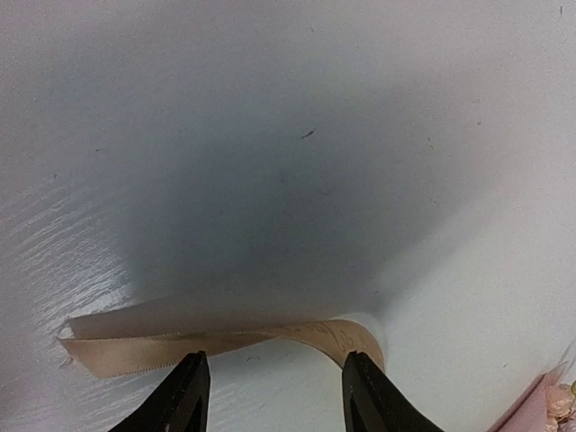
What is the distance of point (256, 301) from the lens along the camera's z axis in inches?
4.21

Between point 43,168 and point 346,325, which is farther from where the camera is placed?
point 346,325

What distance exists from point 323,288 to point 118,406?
10.1cm

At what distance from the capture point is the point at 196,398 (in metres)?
0.08

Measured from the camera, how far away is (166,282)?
0.317ft

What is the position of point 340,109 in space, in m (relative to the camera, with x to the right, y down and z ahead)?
(0.021, -0.036, 0.103)

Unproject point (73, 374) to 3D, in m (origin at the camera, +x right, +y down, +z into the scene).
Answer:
(-0.083, 0.066, 0.091)

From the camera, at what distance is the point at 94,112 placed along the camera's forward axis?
0.08m

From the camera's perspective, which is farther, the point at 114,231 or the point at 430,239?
the point at 430,239

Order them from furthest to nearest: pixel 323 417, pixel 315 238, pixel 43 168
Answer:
pixel 323 417 → pixel 315 238 → pixel 43 168

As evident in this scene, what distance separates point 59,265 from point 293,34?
0.11 m

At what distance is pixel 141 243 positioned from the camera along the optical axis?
92 mm

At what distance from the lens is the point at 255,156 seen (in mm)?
98

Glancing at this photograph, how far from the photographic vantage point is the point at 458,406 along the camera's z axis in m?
0.17

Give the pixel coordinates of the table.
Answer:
(270, 225)

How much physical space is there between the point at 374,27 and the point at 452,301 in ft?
0.45

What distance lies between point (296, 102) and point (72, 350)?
12.4 centimetres

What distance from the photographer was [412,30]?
107 millimetres
